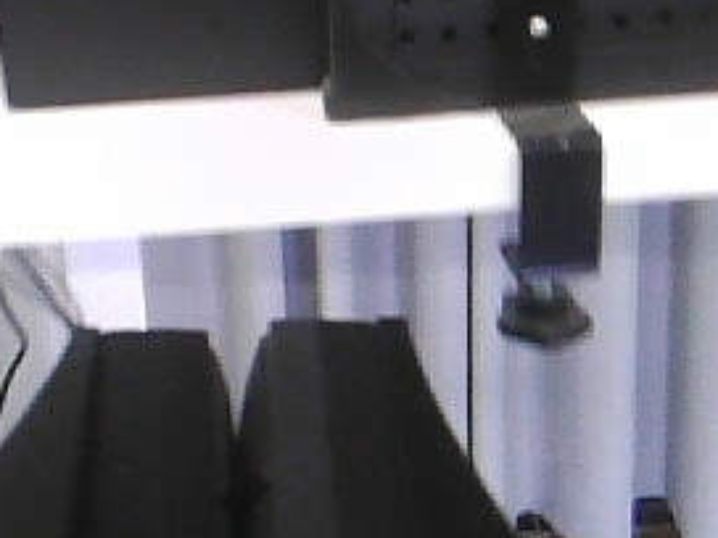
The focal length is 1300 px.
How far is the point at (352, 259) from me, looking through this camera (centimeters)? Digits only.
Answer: 130.5
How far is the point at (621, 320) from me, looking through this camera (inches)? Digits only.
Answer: 53.8
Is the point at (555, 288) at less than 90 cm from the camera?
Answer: yes
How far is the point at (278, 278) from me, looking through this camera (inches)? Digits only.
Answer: 51.4
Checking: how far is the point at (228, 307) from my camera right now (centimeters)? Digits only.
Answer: 134.0
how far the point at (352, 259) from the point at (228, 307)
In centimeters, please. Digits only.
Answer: 14.0
